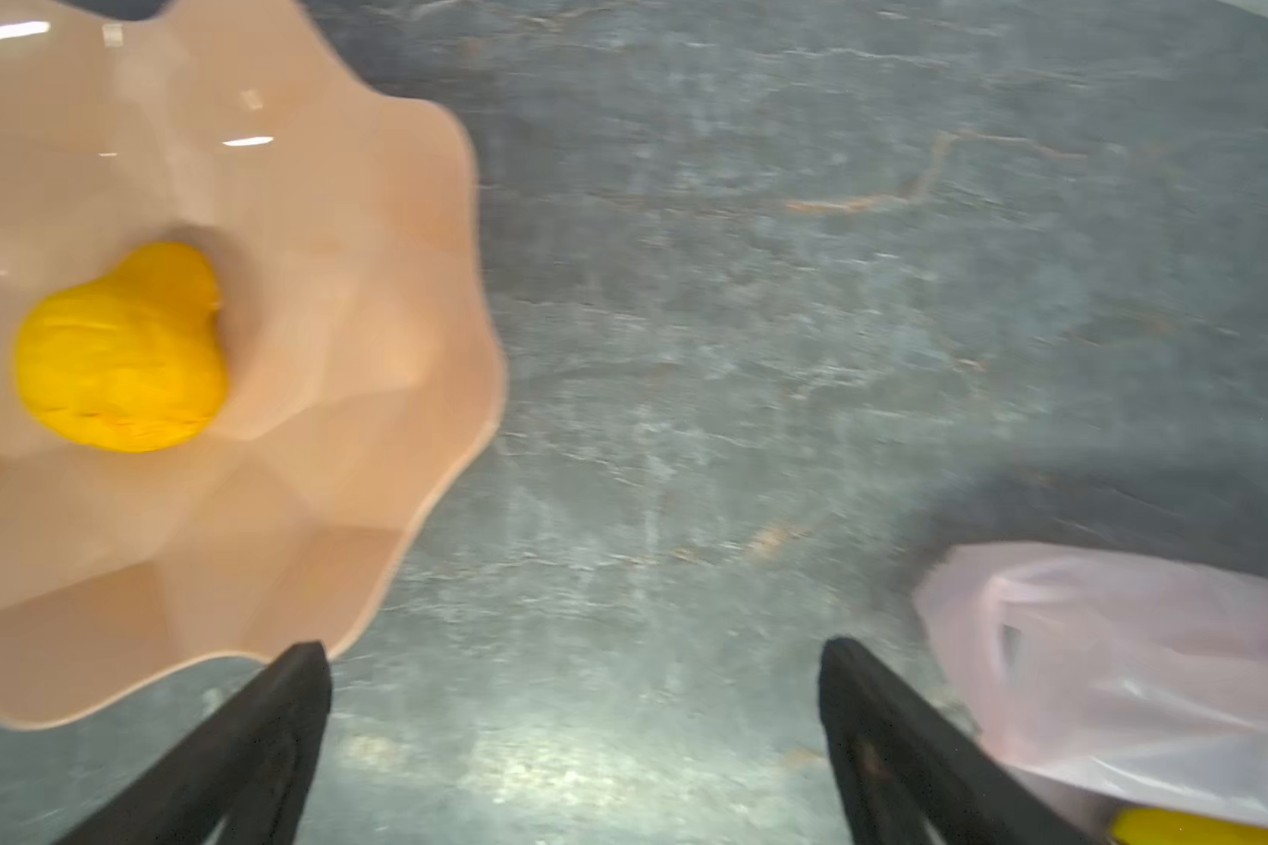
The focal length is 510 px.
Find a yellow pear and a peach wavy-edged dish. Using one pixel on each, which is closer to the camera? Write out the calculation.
Yellow pear: pixel (120, 351), depth: about 18.7 cm
Peach wavy-edged dish: pixel (378, 487), depth: about 21.5 cm
Depths: 18.7 < 21.5
Closer: yellow pear
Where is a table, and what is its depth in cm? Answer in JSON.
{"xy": [809, 268], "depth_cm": 27.7}
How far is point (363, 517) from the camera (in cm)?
21.1
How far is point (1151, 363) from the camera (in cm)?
29.5
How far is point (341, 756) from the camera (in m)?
0.234
